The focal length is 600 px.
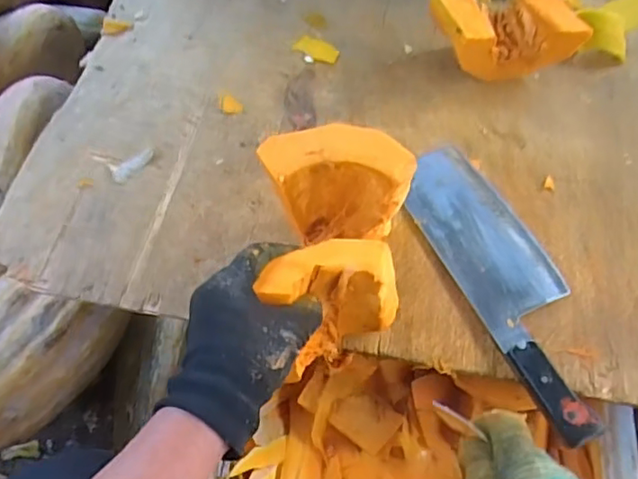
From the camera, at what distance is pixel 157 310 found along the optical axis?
49.2 centimetres

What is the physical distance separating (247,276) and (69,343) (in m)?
0.325

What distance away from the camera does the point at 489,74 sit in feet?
1.828

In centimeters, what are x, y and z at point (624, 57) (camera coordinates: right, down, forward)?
(30.2, -18.0, 58.4)

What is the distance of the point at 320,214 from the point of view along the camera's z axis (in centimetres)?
48.6

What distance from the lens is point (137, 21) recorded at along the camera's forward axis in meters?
0.635

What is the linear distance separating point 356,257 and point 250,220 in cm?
15.0

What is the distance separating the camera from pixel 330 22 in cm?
61.9

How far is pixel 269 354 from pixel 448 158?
27.2 cm

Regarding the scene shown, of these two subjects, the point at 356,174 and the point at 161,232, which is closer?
the point at 356,174

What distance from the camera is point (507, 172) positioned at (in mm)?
532

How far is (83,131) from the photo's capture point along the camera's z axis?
1.867ft

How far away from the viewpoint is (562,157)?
0.537 metres

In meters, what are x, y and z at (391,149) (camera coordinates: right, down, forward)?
(0.052, -0.064, 0.424)

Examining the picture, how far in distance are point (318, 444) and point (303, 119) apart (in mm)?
300

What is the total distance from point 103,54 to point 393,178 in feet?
1.180

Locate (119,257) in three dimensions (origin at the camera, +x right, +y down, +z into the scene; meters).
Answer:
(-0.171, 0.015, 0.516)

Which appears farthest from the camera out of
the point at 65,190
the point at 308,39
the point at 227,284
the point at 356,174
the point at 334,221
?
the point at 308,39

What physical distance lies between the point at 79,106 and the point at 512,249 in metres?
0.424

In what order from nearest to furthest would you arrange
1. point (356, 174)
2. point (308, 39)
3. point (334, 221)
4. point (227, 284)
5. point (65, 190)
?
point (227, 284) → point (356, 174) → point (334, 221) → point (65, 190) → point (308, 39)

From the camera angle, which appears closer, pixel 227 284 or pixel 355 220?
pixel 227 284

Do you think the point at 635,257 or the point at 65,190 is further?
the point at 65,190

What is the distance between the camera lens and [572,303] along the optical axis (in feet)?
1.546
